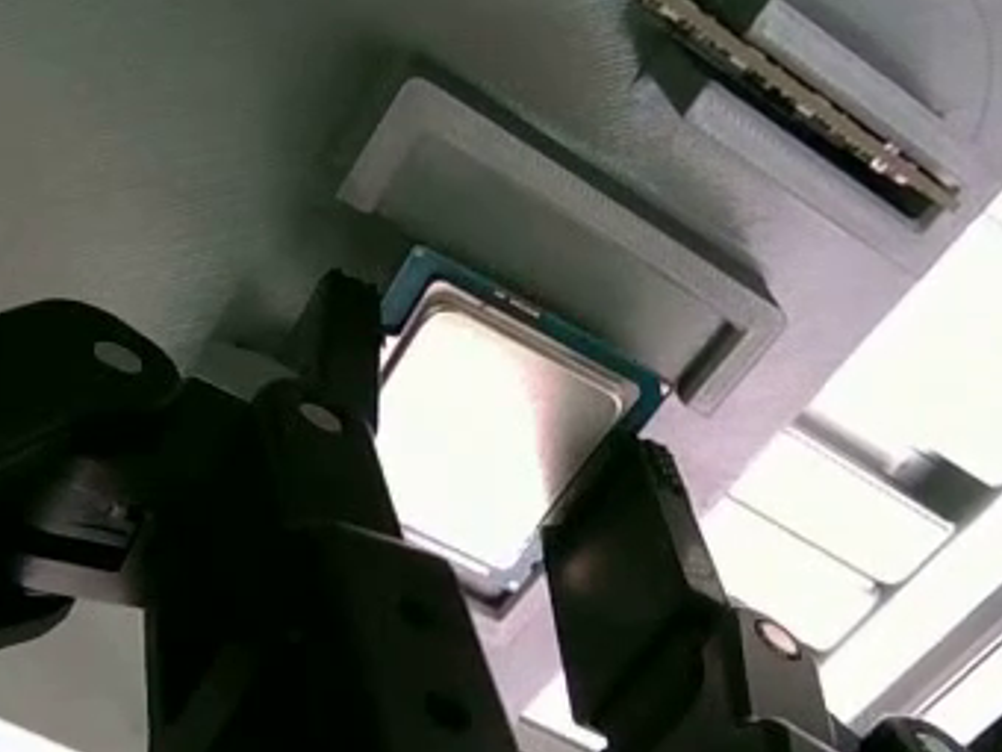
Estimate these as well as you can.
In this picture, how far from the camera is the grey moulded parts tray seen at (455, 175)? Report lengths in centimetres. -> 14 centimetres.
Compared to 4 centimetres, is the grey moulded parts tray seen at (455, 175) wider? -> No.
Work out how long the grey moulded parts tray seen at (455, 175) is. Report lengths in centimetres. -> 6 centimetres.
